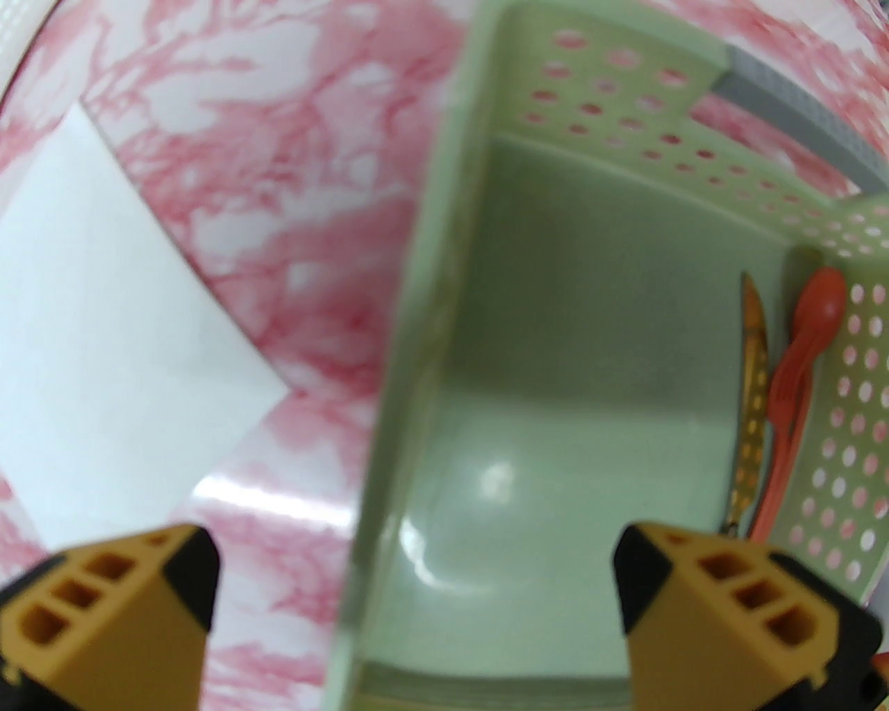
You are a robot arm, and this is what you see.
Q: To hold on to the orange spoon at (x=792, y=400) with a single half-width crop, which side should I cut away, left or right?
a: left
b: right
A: a
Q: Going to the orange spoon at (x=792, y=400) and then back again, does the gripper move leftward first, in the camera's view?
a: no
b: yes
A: a
